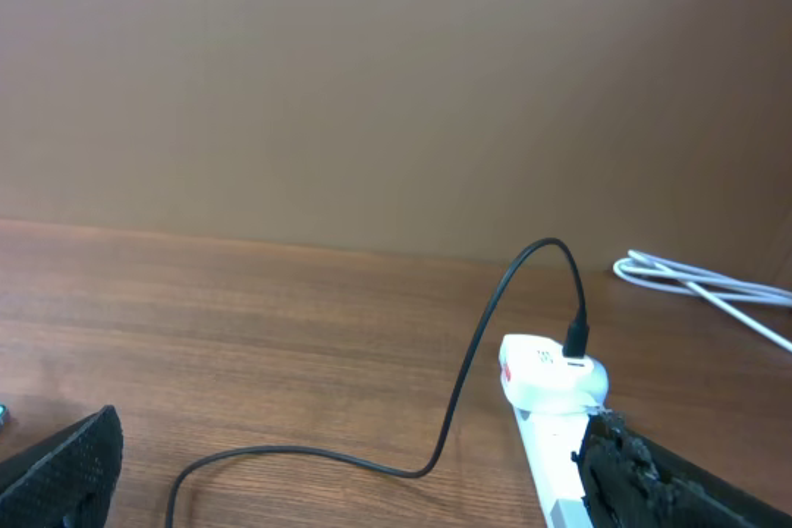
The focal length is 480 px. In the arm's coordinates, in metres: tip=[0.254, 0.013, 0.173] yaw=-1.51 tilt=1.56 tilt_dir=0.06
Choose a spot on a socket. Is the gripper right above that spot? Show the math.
Socket: pixel (555, 385)
Spot straight below the gripper: below the picture
Offset right in the picture ≈ 0.151 m
Offset up in the picture ≈ 0.191 m
Picture right, in the arm's axes = (cos(yaw), sin(yaw)) = (cos(-1.51), sin(-1.51)) = (0.061, -0.998)
Picture up, in the arm's axes = (-sin(yaw), cos(yaw)) = (0.998, 0.061)
Move = offset right × picture right + offset up × picture up = 0.151 × (0.061, -0.998) + 0.191 × (0.998, 0.061) = (0.200, -0.139) m
Target = tip + move = (0.254, 0.013) + (0.200, -0.139) = (0.454, -0.126) m
Distance to move = √(0.200² + (-0.139)²) = 0.244 m
Lined up (within 0.02 m)? 0.244 ≥ 0.02, so no
